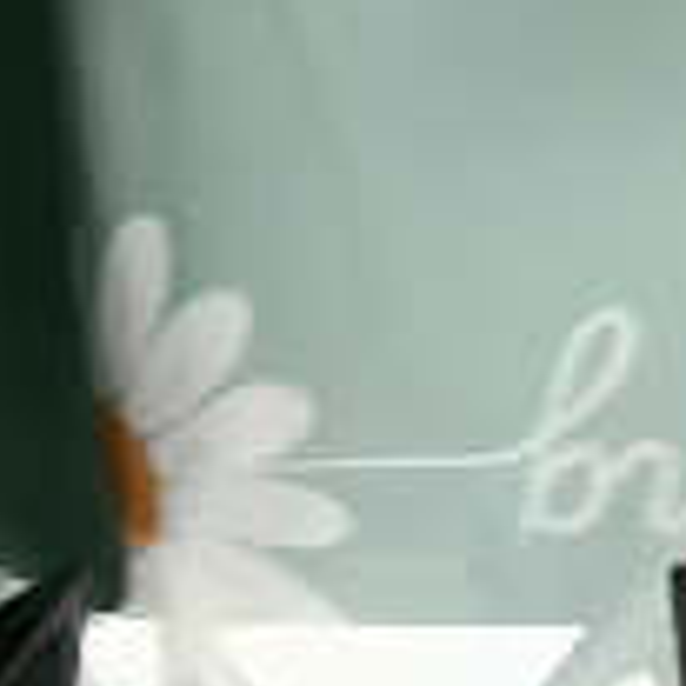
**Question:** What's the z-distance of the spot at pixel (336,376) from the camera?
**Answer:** 26.2 centimetres.

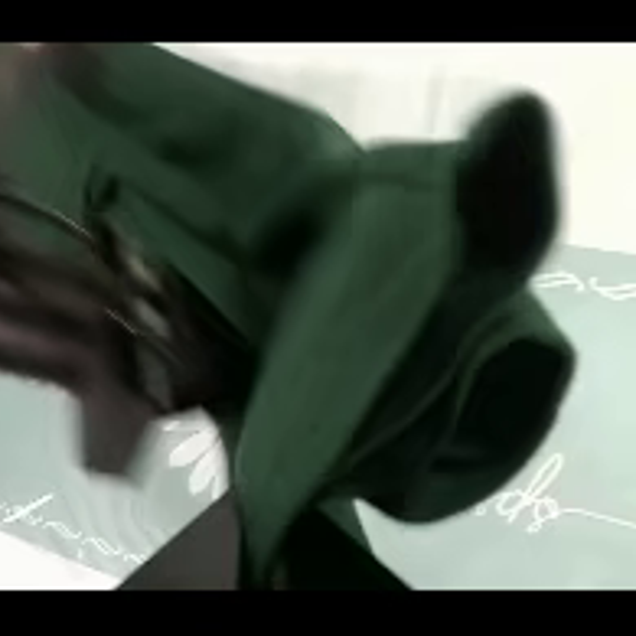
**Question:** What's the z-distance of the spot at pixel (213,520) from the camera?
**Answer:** 15.9 centimetres.

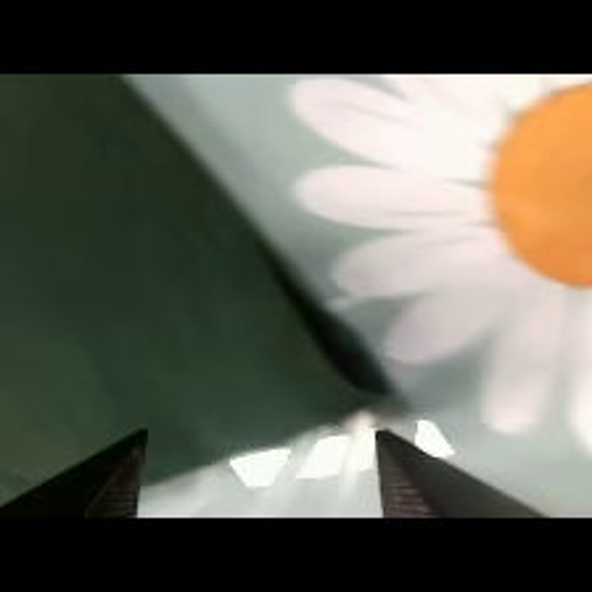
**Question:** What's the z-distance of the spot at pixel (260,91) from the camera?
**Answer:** 14.1 centimetres.

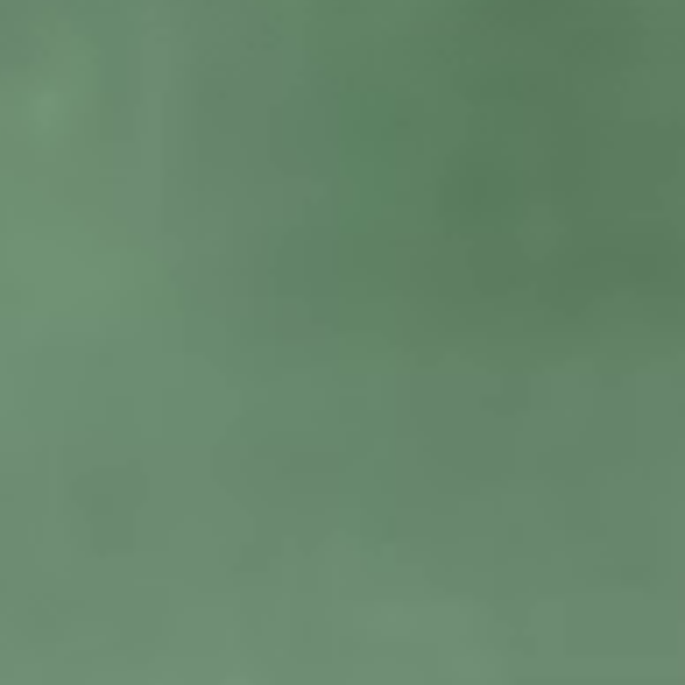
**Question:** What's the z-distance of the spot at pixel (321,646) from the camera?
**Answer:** 28.6 centimetres.

